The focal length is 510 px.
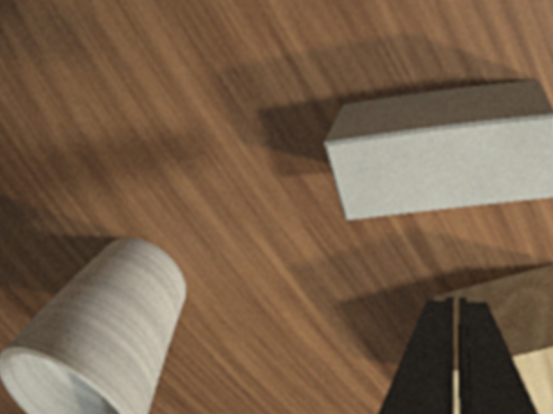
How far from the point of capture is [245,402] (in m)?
0.287

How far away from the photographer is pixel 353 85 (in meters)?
0.171

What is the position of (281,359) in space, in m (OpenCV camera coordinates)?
(0.001, 0.077, 0.257)

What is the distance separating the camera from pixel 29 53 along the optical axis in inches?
7.97

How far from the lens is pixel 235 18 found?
6.75 inches

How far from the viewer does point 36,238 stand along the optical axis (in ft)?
0.856

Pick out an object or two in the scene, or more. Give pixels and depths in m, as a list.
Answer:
- block (445,150): 0.138 m
- cup (101,348): 0.181 m

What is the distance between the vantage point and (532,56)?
14.7 centimetres

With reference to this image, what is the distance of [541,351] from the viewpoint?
0.504 feet

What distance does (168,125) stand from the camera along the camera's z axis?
201 mm

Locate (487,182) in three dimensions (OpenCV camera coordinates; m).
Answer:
(0.060, -0.008, 0.140)
